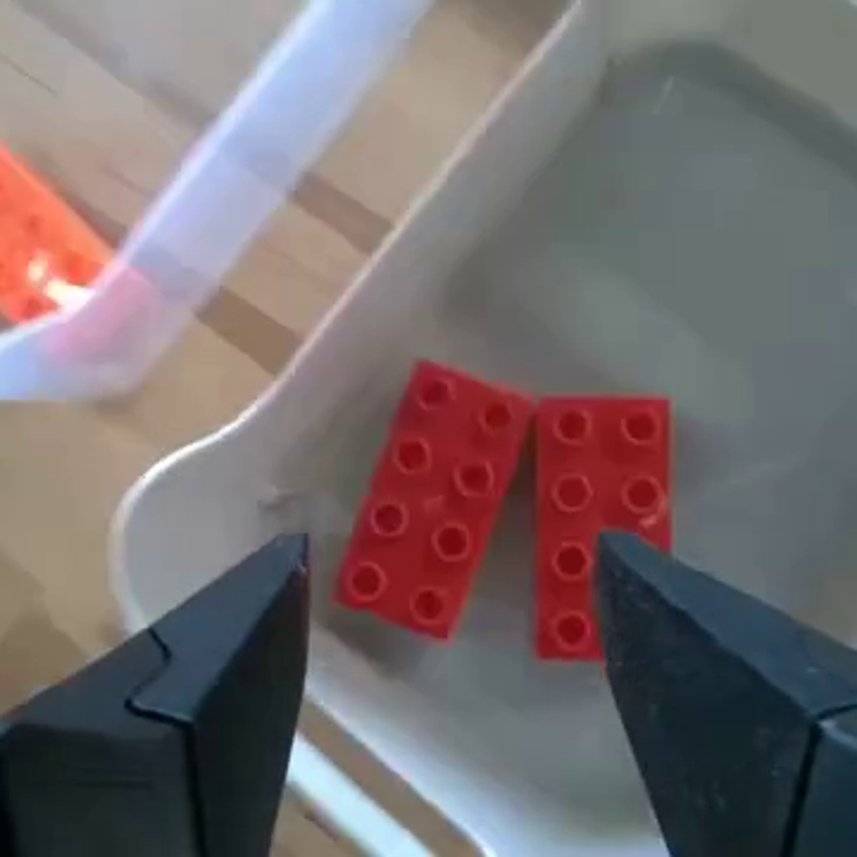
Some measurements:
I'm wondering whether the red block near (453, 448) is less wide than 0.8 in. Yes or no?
no
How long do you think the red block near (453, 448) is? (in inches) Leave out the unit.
2.4
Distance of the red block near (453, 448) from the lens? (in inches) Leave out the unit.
7.4
